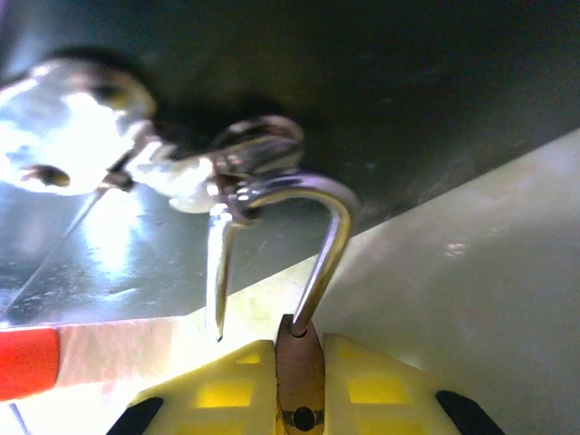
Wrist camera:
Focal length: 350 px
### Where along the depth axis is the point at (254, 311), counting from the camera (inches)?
5.1 inches

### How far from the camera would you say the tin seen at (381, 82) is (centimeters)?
4.9 centimeters

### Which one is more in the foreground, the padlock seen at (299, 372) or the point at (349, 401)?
the point at (349, 401)

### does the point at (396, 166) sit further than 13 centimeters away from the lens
nope

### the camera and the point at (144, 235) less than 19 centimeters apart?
yep

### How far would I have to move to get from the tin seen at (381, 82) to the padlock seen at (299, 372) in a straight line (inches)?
2.7 inches

